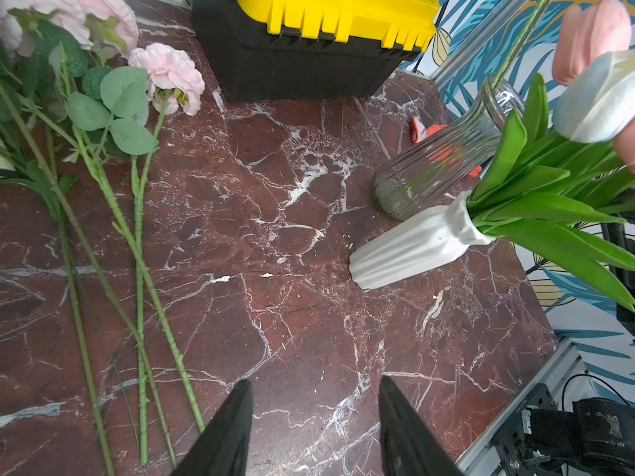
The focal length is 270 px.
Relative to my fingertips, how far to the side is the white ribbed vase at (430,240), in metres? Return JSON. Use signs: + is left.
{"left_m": -0.120}
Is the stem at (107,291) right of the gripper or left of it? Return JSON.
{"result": "left"}
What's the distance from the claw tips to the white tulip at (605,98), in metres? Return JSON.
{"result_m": 0.189}
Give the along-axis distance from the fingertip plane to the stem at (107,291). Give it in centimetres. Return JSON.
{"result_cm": 12.1}
